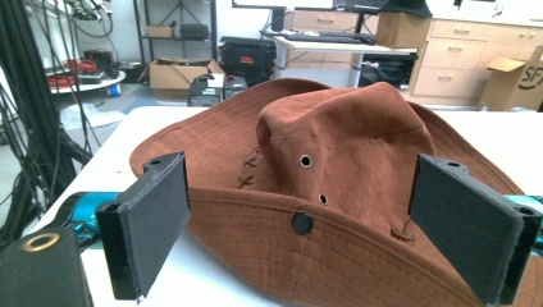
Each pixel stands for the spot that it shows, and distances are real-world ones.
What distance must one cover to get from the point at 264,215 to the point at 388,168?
0.112 metres

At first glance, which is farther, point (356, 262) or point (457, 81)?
point (457, 81)

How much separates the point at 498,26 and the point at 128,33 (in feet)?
12.506

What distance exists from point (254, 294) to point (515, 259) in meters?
0.156

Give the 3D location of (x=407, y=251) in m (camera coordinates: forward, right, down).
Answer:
(0.136, 0.067, 0.048)

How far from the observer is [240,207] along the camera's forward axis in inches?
6.26

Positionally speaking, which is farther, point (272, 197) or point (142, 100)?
point (142, 100)

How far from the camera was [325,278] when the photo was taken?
0.157m

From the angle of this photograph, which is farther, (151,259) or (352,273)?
(352,273)

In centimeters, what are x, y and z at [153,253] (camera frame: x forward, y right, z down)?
(7.4, -3.2, 2.7)

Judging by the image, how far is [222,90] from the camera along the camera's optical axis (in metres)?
1.616

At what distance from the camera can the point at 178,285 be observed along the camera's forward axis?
0.186m

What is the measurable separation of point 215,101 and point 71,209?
4.938 ft

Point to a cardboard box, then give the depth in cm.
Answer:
(512, 79), 258.0 cm

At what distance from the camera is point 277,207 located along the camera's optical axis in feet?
0.525

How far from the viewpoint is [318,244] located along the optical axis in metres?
0.157

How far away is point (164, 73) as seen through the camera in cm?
249.2

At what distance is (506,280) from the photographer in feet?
0.209
